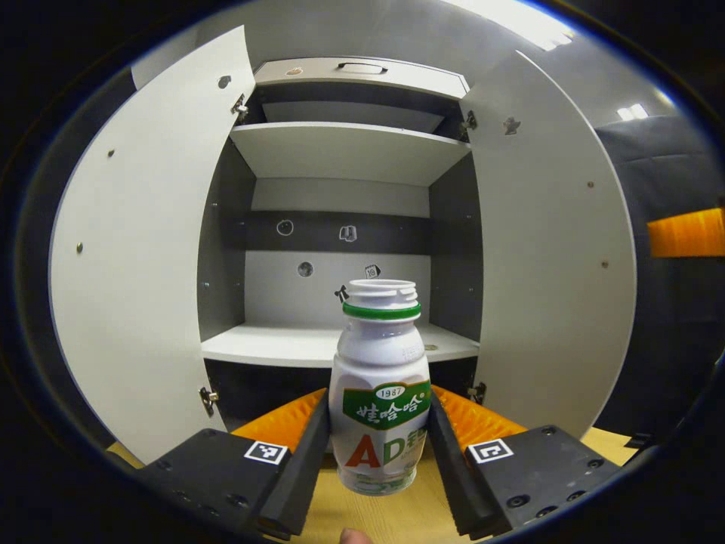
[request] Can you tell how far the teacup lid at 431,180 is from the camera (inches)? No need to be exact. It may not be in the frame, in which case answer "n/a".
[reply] n/a
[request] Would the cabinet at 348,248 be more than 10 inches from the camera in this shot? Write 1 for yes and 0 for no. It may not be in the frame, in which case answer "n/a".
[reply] 1
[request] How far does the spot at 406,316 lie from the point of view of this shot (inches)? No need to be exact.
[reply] 5 inches
